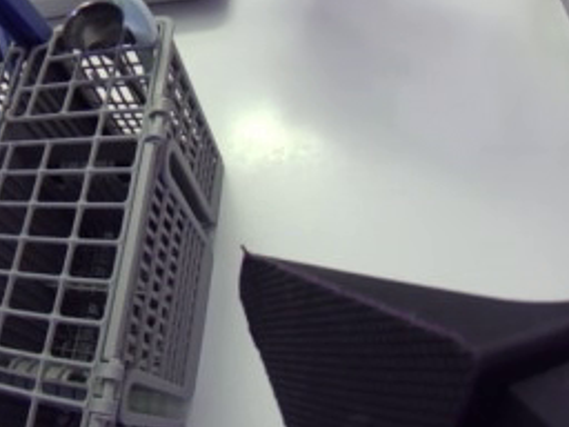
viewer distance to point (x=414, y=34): 339 millimetres
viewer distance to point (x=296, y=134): 316 millimetres
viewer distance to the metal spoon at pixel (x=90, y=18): 183 millimetres
